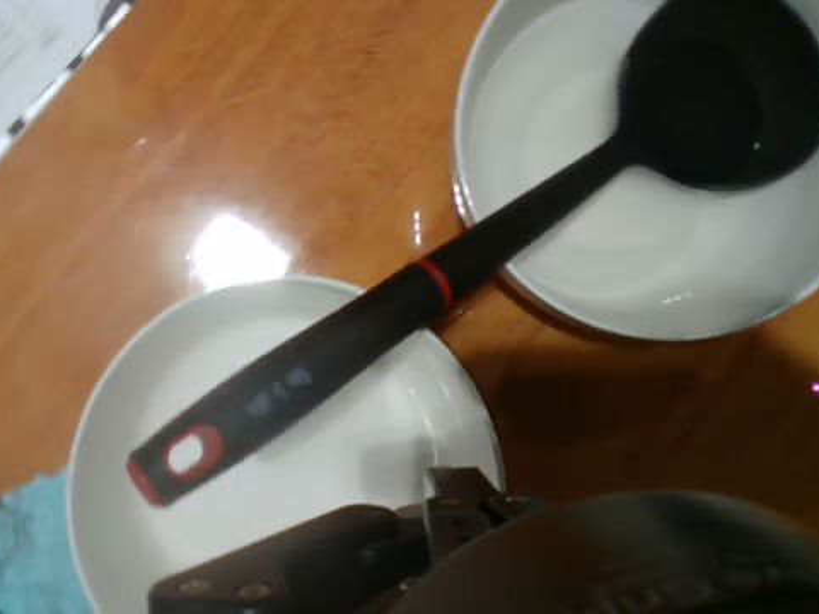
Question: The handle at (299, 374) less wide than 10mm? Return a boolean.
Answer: false

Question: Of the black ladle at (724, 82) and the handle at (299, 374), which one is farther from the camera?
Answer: The black ladle is farther.

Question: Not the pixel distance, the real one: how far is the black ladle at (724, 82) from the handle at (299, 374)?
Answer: 261mm or so.

